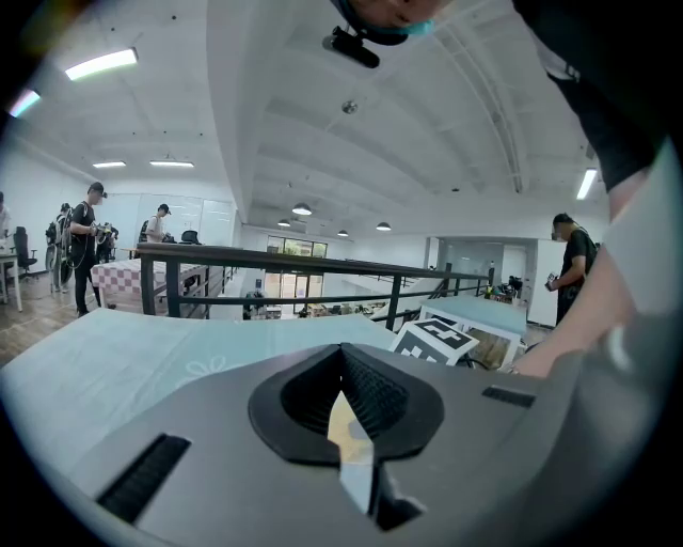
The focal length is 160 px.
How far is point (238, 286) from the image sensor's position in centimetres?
360.5

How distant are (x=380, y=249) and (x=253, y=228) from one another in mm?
4958

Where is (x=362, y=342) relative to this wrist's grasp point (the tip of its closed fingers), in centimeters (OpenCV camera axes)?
(6.5, 20.2, 41.2)

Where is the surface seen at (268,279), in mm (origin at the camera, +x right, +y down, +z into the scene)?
(-2823, 429, 5898)

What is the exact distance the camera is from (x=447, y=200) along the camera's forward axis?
4.50 m

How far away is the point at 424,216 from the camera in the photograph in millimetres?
5169

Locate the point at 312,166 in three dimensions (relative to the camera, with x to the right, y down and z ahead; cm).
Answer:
(-75.4, -265.0, 372.0)

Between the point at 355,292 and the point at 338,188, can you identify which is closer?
the point at 338,188

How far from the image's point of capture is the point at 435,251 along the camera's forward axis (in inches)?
214.42

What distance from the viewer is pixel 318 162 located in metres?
3.59

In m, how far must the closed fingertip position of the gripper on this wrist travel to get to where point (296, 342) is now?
0.43

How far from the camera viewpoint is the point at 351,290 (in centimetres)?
625.2

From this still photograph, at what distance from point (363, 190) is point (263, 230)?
3.83 meters

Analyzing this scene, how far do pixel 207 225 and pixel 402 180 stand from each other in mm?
5548

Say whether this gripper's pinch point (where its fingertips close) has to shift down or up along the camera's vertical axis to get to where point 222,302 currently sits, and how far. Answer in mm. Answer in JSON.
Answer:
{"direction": "down", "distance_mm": 110}

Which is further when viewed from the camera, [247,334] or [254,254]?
[254,254]

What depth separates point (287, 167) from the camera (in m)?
3.71

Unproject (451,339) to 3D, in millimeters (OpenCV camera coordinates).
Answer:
(109, 70, 133)

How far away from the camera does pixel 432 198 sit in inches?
194.29

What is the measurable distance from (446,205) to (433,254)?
1825 mm

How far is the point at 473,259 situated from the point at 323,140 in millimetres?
5864

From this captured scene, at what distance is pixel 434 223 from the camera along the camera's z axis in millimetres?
4894

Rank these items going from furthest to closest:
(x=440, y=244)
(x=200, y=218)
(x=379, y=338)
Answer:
(x=440, y=244)
(x=200, y=218)
(x=379, y=338)

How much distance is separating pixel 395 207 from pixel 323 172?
127.47 inches

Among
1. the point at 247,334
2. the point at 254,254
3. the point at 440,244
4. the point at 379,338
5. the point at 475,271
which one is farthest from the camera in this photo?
the point at 440,244

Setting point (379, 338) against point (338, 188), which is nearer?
point (379, 338)

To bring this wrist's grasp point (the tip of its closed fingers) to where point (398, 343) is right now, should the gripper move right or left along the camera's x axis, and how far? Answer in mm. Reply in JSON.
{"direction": "right", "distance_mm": 51}
